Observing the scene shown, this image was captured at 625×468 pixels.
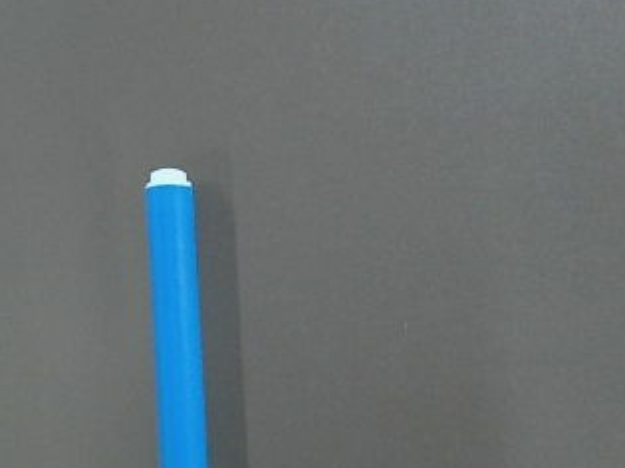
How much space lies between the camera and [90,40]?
0.315m

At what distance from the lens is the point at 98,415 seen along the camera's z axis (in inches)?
11.87

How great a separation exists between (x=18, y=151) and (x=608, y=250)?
19.8 centimetres

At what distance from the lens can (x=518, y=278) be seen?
11.27 inches

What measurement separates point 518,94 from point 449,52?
1.02 inches

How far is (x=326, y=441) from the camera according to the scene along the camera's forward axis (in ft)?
0.951

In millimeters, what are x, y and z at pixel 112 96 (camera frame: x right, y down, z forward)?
(-69, -47, 312)

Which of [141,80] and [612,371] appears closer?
[612,371]

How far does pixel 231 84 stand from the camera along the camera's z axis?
306mm

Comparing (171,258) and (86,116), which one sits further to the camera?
(86,116)

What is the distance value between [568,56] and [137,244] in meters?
0.152

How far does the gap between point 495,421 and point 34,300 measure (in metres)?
0.156

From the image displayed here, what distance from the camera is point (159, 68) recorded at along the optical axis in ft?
1.019

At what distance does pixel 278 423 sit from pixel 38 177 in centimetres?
11.8

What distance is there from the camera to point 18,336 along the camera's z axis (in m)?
0.308

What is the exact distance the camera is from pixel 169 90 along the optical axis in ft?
1.015

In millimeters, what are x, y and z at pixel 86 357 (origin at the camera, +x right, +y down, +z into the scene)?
(-76, 41, 304)

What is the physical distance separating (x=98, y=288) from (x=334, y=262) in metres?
0.080

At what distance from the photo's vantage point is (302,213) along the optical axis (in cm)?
29.9

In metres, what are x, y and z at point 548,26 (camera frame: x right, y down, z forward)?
(0.075, -0.066, 0.293)
